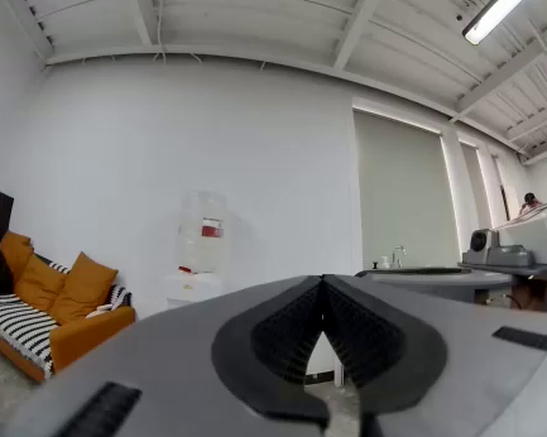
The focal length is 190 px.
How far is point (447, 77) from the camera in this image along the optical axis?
1.26m

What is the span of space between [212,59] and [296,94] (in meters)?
0.98

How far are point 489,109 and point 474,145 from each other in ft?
2.21

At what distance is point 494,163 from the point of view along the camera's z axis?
1.84 metres

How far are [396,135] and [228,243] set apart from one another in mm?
2048

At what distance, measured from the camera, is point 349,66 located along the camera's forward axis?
4.890ft

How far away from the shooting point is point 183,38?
139.7 centimetres

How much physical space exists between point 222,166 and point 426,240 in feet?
6.64

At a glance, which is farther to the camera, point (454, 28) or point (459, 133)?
point (459, 133)

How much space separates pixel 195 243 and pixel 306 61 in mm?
1841

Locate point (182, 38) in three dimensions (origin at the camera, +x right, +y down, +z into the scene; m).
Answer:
(-1.058, -1.730, 1.398)

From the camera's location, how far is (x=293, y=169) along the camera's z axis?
1.46m

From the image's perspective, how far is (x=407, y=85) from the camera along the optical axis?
1534mm

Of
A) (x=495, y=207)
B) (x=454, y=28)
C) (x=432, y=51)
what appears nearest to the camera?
(x=454, y=28)

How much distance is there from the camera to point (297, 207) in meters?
1.42

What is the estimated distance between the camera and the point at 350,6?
913mm

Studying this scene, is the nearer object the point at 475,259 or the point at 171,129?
the point at 475,259

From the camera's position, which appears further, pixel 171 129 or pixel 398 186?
pixel 398 186

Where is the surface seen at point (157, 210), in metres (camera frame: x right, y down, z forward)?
(-0.843, -0.033, 1.353)

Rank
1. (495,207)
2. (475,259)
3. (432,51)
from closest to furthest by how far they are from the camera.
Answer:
(475,259) → (432,51) → (495,207)

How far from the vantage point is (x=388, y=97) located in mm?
1685

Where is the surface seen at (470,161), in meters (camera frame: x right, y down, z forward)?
(2.980, -0.750, 1.850)

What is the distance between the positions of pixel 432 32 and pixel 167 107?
2653 millimetres
